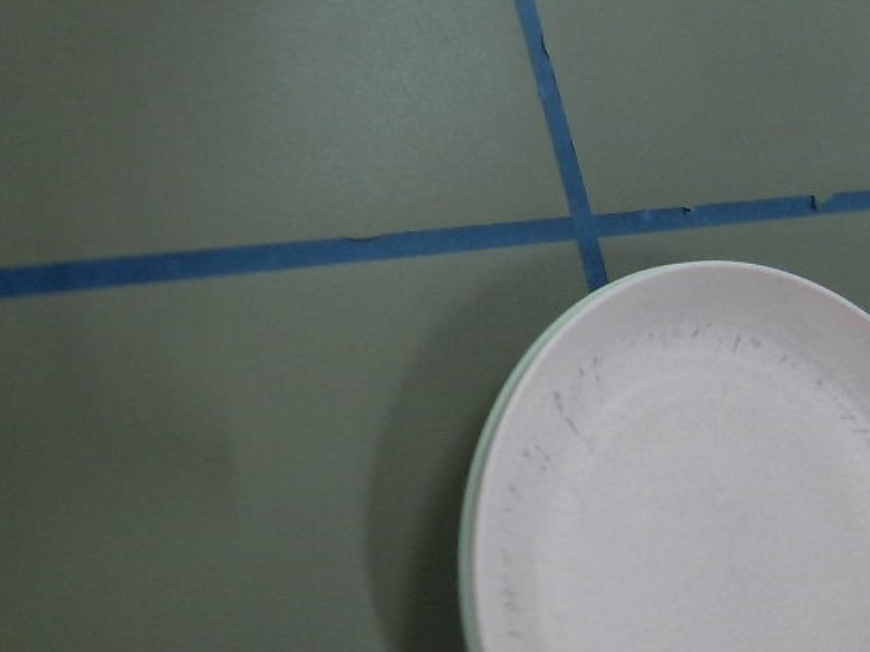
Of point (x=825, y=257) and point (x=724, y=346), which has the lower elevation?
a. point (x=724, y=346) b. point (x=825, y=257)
b. point (x=825, y=257)
